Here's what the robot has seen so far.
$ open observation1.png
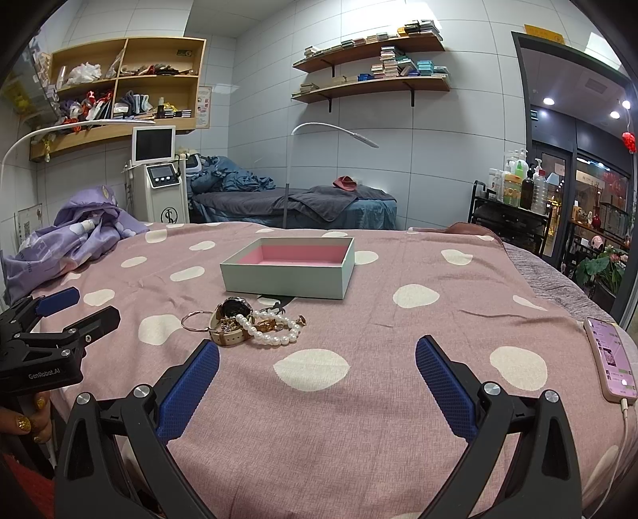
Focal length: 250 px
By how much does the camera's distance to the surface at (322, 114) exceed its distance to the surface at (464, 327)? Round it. roughly 1.5 m
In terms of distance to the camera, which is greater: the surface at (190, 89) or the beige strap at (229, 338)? the surface at (190, 89)
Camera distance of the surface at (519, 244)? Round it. roughly 0.7 m
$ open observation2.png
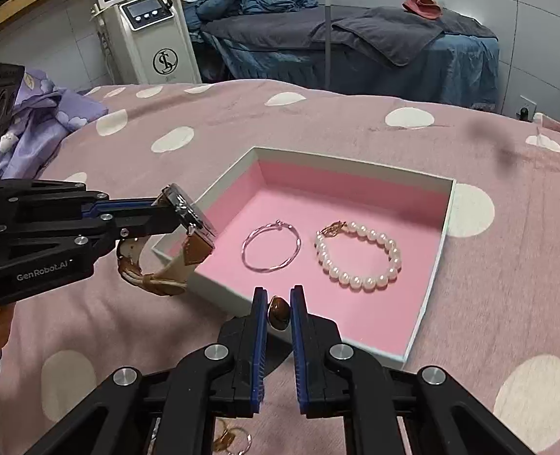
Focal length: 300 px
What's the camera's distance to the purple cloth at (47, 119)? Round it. roughly 0.5 m
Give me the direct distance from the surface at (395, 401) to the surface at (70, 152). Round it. roughly 0.6 m
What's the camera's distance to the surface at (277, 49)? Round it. roughly 1.1 m
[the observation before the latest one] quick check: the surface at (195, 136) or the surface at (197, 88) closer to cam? the surface at (197, 88)
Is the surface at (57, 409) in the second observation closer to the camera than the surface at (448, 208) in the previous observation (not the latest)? yes
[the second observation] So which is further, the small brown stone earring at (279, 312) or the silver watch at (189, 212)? the silver watch
